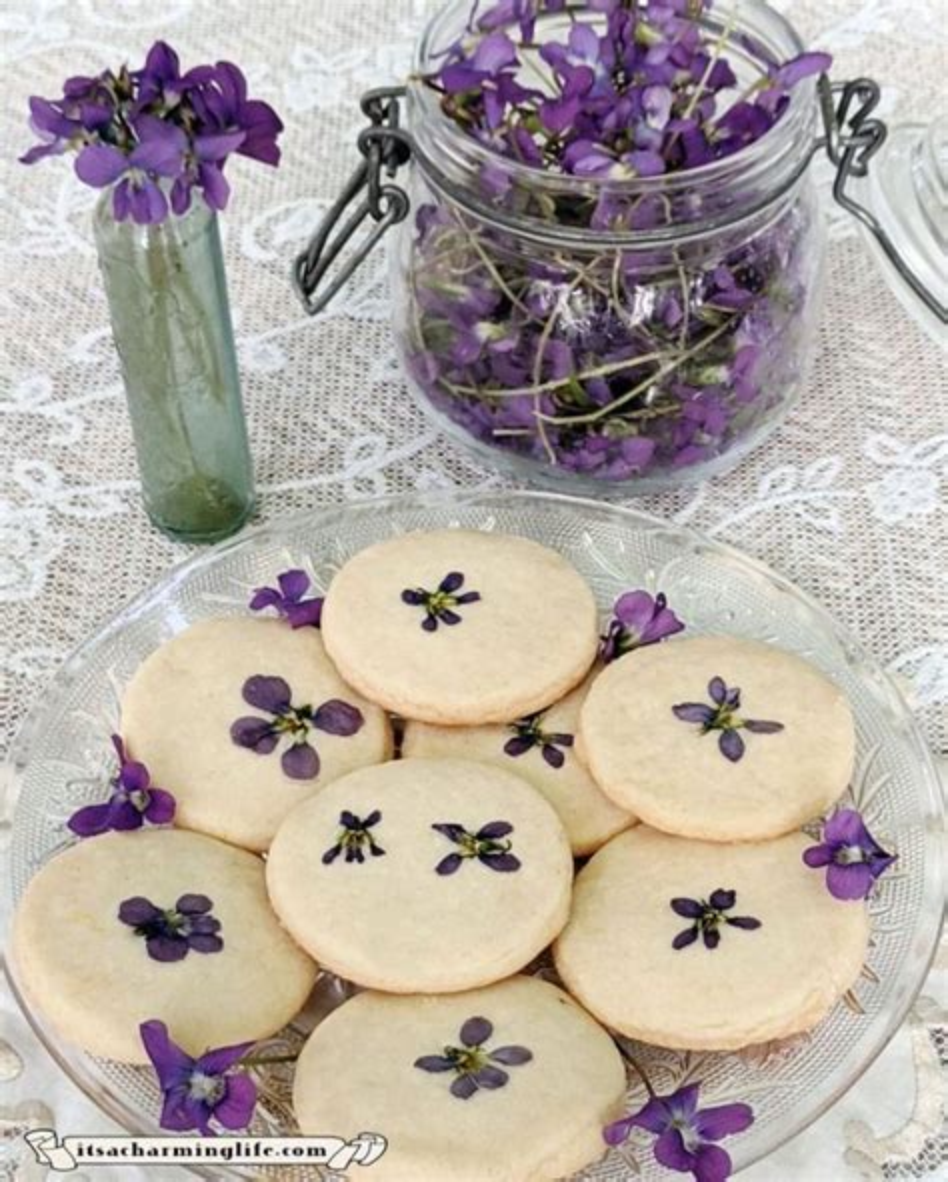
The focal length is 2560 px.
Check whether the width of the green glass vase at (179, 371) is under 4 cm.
Yes
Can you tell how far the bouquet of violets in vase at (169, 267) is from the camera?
Approximately 60.9 cm.
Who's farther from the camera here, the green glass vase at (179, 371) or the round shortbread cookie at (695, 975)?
The green glass vase, by depth.
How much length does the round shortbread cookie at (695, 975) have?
around 6.4 cm
